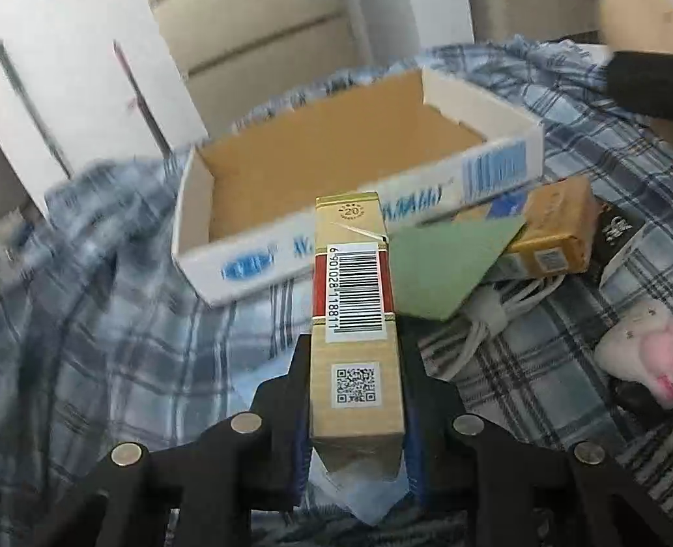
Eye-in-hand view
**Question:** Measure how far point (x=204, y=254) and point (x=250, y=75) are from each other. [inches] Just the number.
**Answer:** 39.7

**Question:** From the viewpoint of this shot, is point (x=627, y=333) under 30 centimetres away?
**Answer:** Yep.

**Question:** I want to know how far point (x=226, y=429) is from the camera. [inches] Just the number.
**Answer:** 3.1

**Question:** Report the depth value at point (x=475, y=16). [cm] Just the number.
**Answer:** 125.0

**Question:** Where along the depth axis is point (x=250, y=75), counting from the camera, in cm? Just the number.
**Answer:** 103.8

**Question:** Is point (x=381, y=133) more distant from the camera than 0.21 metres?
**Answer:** Yep.

